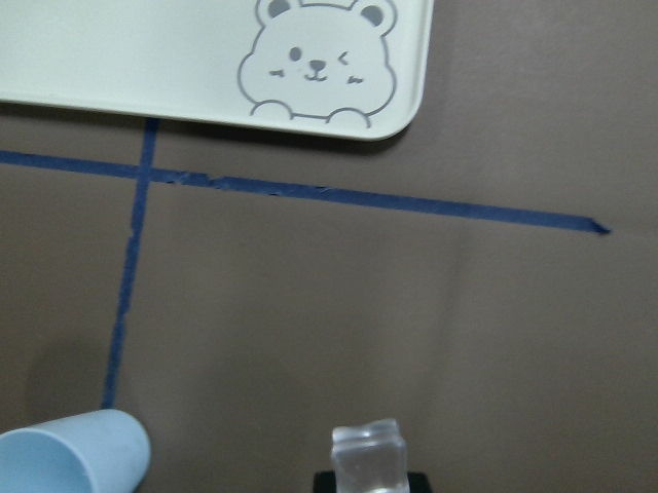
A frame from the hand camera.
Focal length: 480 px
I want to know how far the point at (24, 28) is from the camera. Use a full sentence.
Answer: From the lens, the point at (24, 28) is about 0.363 m away.
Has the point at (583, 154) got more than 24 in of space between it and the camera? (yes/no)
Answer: no
